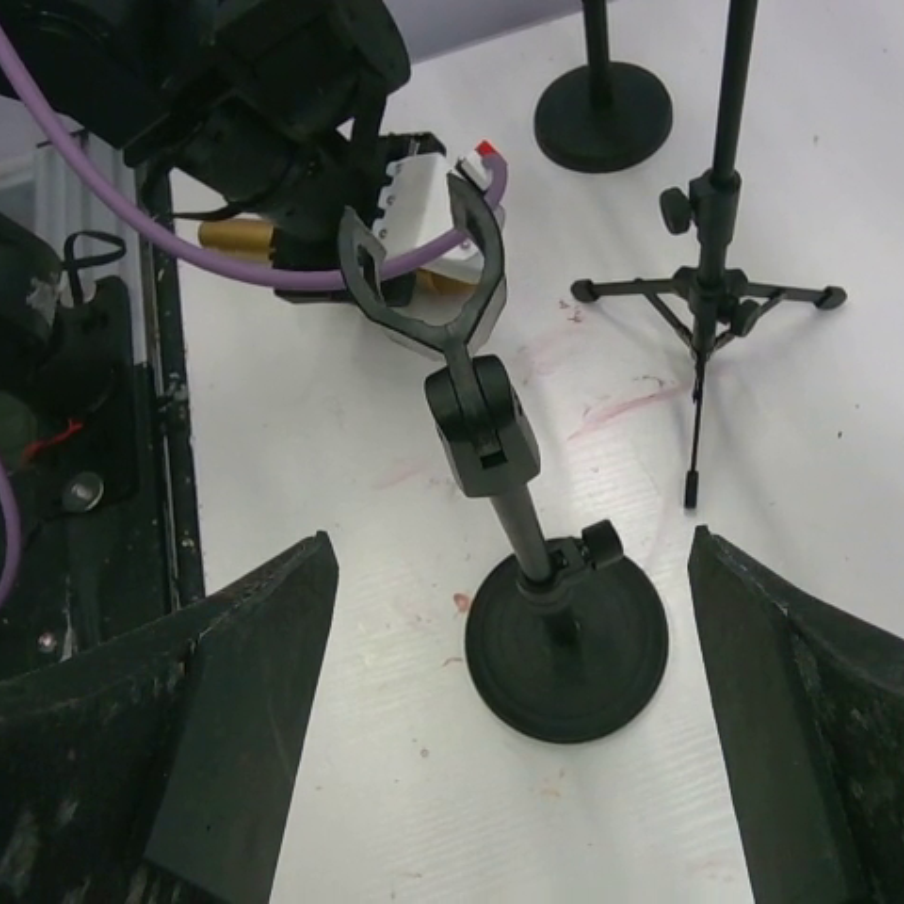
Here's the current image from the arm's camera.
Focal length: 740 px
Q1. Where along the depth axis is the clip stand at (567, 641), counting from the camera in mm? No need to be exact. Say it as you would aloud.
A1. Four hundred twelve millimetres

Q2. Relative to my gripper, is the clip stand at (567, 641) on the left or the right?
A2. Right

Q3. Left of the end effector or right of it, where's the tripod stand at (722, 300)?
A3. Right

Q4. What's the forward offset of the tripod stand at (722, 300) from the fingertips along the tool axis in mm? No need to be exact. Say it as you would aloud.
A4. Two hundred fifty millimetres

